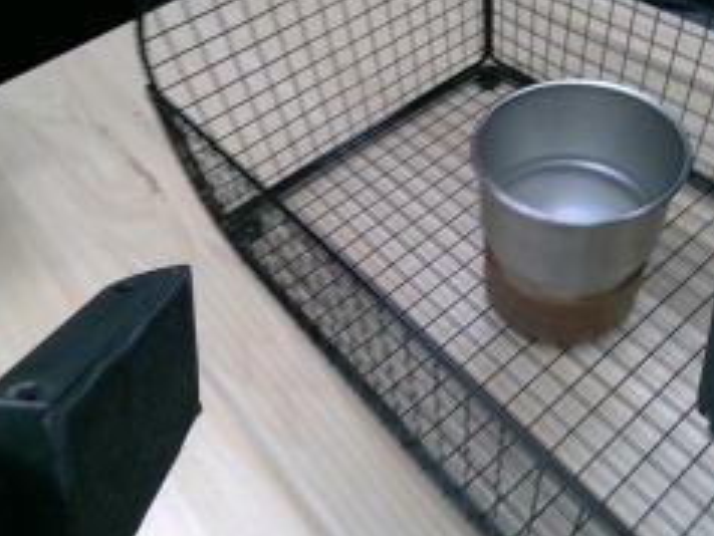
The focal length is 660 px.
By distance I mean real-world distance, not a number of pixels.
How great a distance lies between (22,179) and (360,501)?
307mm

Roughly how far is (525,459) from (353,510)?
71mm

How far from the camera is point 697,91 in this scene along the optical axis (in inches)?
14.80

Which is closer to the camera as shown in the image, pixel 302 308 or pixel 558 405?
pixel 558 405

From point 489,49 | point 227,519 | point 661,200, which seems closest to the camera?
point 661,200

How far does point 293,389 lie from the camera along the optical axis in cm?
29.8

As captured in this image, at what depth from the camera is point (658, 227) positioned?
230 mm

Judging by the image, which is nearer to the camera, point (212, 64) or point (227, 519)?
point (227, 519)

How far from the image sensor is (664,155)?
0.25 meters

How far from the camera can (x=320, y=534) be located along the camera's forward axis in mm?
257

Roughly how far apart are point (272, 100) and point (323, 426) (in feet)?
0.78

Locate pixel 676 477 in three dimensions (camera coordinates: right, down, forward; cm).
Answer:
(12.2, 8.0, 24.6)

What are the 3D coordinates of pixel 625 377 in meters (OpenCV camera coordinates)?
(0.114, 0.047, 0.273)

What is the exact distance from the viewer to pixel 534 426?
0.27 metres

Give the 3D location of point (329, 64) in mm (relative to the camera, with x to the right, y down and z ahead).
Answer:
(-18, -141, 452)

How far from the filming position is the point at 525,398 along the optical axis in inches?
10.87

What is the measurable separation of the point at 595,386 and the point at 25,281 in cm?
30.0

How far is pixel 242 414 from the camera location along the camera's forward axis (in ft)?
0.97

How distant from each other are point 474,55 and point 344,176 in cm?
13.6

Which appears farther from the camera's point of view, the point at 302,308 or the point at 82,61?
the point at 82,61

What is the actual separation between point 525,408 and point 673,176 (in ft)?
0.36

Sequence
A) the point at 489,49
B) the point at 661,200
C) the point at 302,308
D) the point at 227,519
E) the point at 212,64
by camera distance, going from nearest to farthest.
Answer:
the point at 661,200 → the point at 227,519 → the point at 302,308 → the point at 489,49 → the point at 212,64

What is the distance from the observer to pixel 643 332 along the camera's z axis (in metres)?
0.29
